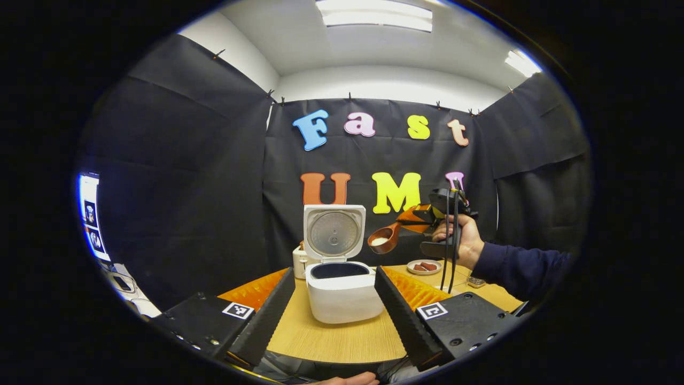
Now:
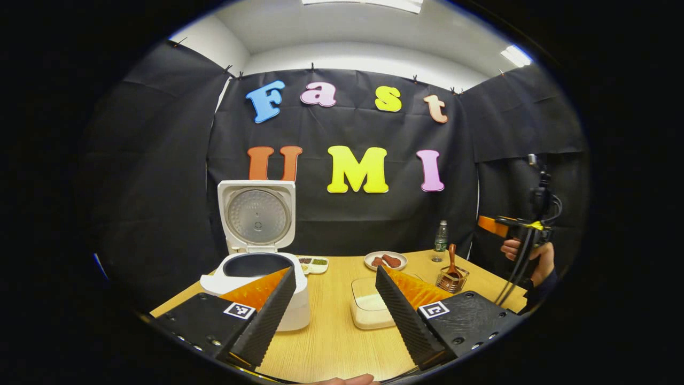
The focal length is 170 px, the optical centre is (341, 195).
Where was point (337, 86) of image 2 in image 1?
[374, 117]
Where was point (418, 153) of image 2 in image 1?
[446, 175]
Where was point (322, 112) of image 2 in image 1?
[364, 141]
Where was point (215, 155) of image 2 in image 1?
[270, 179]
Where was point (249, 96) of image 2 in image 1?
[296, 124]
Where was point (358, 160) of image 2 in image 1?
[397, 185]
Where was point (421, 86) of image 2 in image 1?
[444, 112]
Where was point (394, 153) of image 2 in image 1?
[427, 176]
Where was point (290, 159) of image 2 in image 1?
[340, 185]
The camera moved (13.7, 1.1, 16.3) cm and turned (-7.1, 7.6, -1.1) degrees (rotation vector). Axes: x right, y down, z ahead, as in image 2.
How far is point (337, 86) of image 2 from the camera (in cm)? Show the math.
In image 1: (374, 117)
Lens distortion: too large to triangulate
Depth by eye ≈ 88.4 cm
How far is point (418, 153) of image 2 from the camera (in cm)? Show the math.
In image 1: (446, 175)
Lens distortion: too large to triangulate
Depth by eye ≈ 88.3 cm
